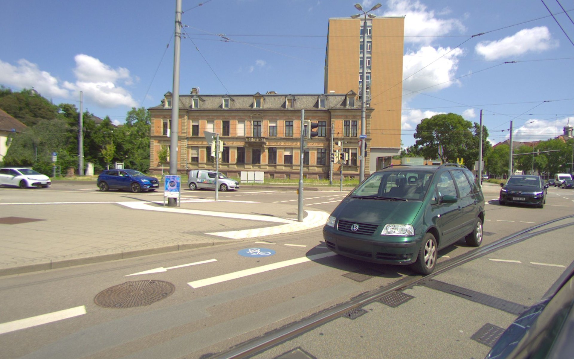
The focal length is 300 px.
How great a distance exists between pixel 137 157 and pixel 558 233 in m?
65.4

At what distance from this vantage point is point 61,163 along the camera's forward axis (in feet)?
147

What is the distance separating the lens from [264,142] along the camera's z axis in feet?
152

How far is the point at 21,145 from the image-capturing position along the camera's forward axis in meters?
45.3

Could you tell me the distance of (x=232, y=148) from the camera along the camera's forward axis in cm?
4816

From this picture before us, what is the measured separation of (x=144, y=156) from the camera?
6846 centimetres

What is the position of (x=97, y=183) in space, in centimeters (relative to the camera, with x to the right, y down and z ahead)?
(-1329, 54, 2126)

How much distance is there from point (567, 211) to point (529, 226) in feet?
22.2

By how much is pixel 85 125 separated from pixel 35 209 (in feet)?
147

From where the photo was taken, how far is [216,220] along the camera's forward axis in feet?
29.5

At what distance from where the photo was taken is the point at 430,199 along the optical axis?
224 inches

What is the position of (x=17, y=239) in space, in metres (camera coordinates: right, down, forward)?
(-5.16, 1.19, 5.76)

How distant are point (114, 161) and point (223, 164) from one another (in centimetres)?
2198

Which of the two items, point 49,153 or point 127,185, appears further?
point 49,153

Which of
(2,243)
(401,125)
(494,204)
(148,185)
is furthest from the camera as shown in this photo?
(401,125)

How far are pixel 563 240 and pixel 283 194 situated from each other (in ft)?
49.5

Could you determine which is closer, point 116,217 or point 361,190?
point 361,190

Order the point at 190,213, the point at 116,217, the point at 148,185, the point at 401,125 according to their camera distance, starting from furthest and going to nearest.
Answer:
the point at 401,125 → the point at 148,185 → the point at 190,213 → the point at 116,217

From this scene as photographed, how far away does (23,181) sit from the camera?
22430 mm

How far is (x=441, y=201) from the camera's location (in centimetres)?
501

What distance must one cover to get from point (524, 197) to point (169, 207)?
1698cm

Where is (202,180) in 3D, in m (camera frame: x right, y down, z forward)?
(-6.20, 0.35, 22.89)
